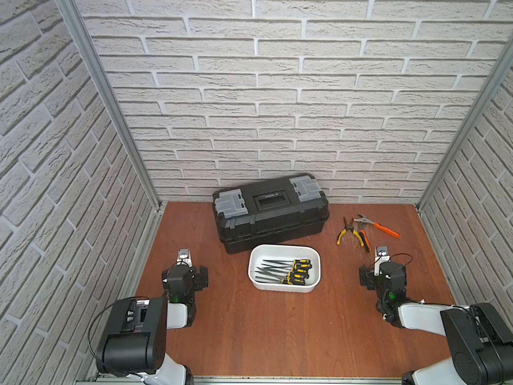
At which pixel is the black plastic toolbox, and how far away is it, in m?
(291, 207), 0.980 m
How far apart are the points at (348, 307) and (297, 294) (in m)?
0.176
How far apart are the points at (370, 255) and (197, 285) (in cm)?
64.4
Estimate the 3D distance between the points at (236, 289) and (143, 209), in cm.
55.6
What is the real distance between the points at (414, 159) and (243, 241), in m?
0.747
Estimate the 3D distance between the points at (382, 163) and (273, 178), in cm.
44.2
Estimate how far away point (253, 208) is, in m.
0.972
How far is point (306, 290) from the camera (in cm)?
94.3
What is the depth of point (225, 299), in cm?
95.1
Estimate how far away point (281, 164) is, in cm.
111.4
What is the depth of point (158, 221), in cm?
118.6
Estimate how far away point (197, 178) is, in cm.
117.4
